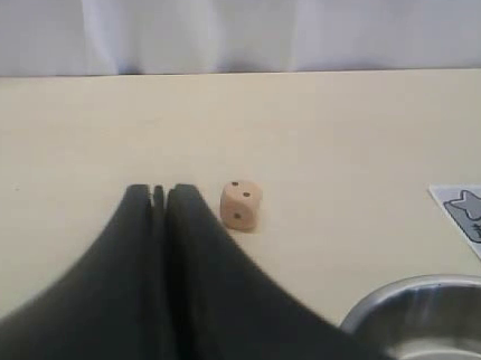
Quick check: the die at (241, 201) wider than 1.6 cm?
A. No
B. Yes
B.
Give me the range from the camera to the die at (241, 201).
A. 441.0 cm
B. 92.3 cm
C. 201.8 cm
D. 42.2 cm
D.
